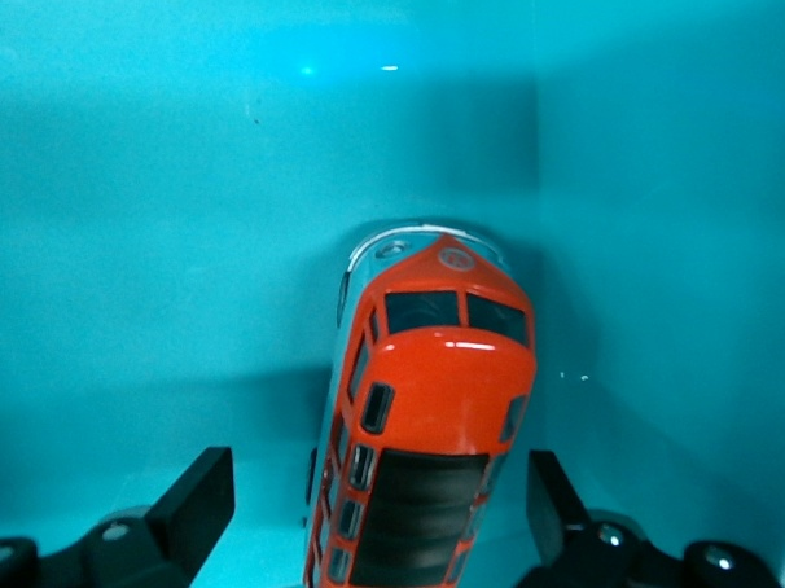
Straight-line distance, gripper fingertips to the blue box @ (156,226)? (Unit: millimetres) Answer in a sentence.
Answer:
Distance from the claw tips to the blue box @ (156,226) is estimated at 101 mm.
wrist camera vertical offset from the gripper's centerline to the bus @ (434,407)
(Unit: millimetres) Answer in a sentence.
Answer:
In the eye-in-hand camera, the up/down gap between the gripper's aim and the bus @ (434,407) is 35 mm up.
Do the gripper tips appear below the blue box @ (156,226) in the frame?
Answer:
Yes.
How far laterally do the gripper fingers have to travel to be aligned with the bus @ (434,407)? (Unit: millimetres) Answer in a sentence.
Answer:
The side offset from the fingertips to the bus @ (434,407) works out to 14 mm to the right.
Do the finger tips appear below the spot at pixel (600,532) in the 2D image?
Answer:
No.
